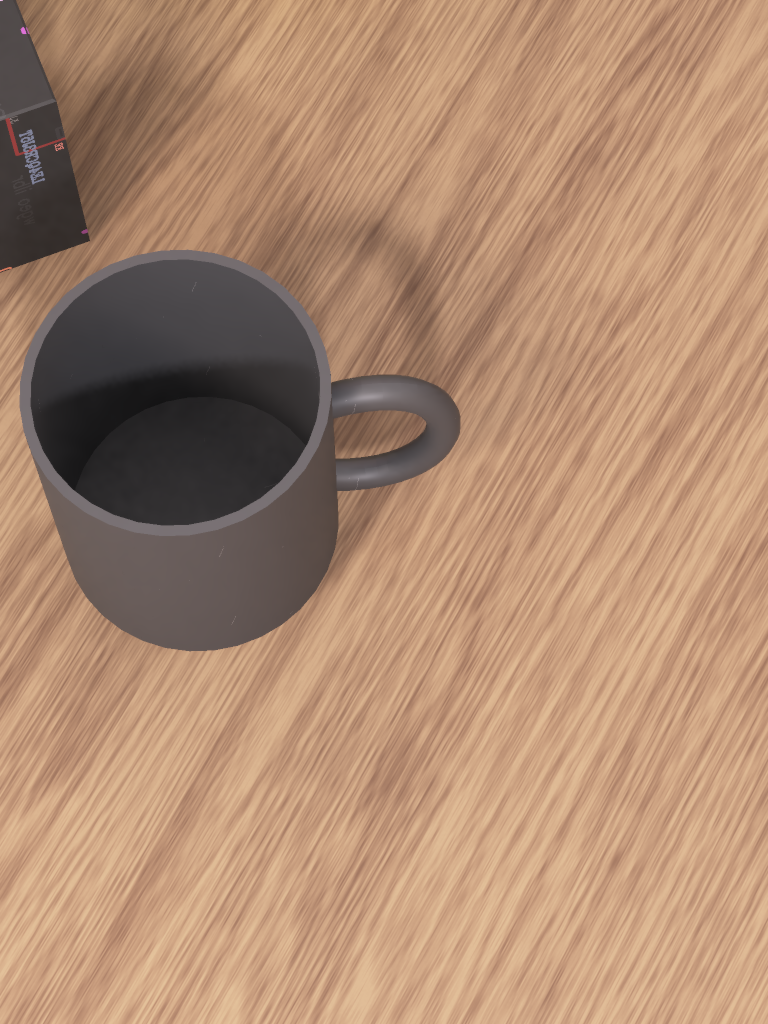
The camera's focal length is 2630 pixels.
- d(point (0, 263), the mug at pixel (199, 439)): 8.7 cm
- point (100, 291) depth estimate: 72.8 cm
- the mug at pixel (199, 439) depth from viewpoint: 81.0 cm
